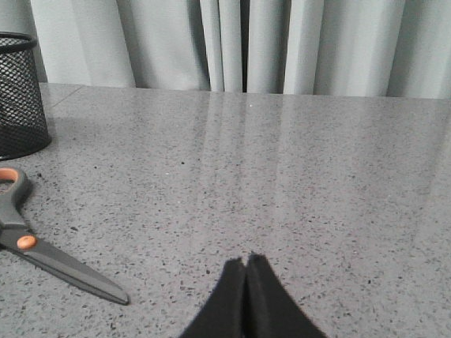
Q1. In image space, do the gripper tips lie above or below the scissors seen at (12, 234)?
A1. Below

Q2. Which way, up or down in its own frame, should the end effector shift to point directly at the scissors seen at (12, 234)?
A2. Down

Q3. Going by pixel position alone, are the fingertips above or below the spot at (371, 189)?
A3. Below

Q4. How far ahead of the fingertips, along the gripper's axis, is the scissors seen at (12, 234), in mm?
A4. 120 millimetres

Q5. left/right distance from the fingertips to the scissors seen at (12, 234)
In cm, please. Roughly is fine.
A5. Left by 15 centimetres

